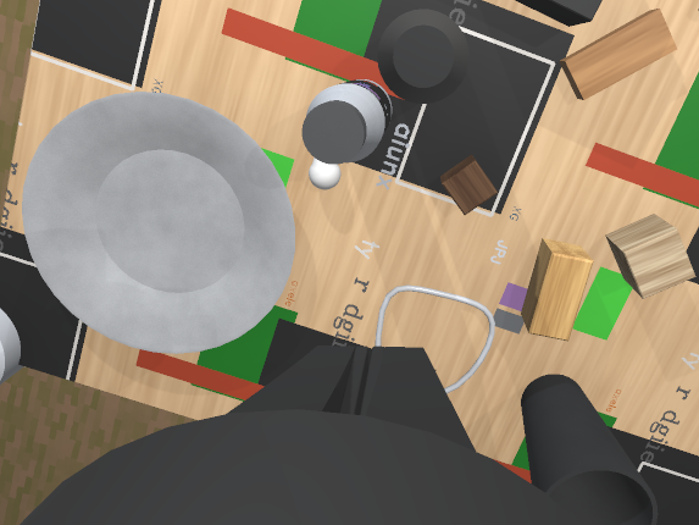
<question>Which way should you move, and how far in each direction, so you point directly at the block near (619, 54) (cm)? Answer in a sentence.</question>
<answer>To center the block near (619, 54) on the tool axis, the gripper moves 13.9 cm to the right and 6.7 cm up.</answer>
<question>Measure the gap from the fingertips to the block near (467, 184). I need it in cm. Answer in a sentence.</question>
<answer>The straight-line distance between the gripper tips and the block near (467, 184) is 27.2 cm.</answer>
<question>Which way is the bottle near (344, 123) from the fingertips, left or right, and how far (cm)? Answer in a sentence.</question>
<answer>The lateral move that lines the hand up with the bottle near (344, 123) is 2.8 cm to the left.</answer>
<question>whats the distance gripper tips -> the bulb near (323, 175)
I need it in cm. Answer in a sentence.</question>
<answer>Distance from the claw tips to the bulb near (323, 175) is estimated at 28.0 cm.</answer>
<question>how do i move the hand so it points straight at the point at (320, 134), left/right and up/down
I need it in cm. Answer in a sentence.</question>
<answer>In its own frame, the gripper should go toward the point at (320, 134) by 4.0 cm to the left and 2.7 cm up.</answer>
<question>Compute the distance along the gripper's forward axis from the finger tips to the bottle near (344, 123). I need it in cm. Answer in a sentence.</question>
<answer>Depth-wise, along the approach, the bottle near (344, 123) lies in front of the fingers by 16.4 cm.</answer>
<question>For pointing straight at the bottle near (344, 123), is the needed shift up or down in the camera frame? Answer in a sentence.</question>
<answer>In this camera frame, the fingers aim at the bottle near (344, 123) once they move up.</answer>
